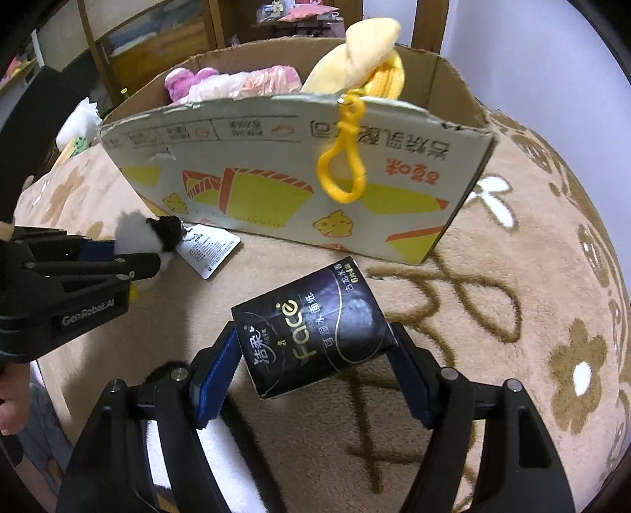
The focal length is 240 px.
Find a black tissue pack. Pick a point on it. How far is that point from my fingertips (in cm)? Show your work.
Where the fingertips would meet: at (316, 329), depth ≈ 12.9 cm
Black tissue pack: at (315, 336), depth ≈ 9.7 cm
Forward = object depth - fingertip depth = 9.7 - 12.9 = -3.2 cm
Right of the fingertips ≈ -0.1 cm
Down from the fingertips ≈ -0.6 cm
Straight-line distance = sqrt(forward^2 + right^2 + down^2) = sqrt((-3.2)^2 + (-0.1)^2 + (-0.6)^2) = 3.3 cm
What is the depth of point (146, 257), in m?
0.141
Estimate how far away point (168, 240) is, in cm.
16.5
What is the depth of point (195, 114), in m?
0.085
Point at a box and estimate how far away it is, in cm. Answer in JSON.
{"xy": [275, 157], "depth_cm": 10.5}
